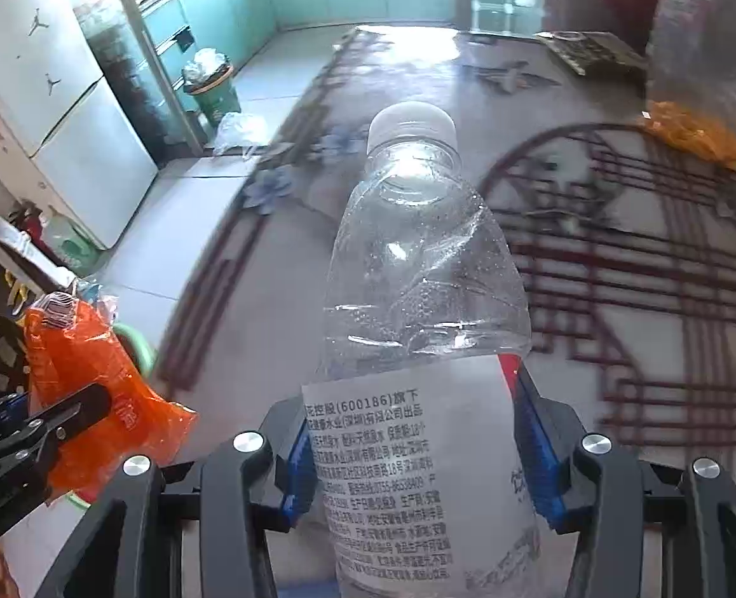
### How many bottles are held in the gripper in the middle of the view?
There is one bottle in the gripper.

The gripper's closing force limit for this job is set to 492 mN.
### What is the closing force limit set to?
492 mN

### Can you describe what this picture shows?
A gripper holds a clear bottle with a white cap over a patterned table, with an orange packet at the left and a tiled floor in the background.

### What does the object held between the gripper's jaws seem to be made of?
Clear plastic

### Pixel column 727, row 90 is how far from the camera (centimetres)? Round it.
25 centimeters

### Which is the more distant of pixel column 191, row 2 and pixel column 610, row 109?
pixel column 191, row 2

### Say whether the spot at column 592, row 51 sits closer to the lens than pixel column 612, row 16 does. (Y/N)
Y

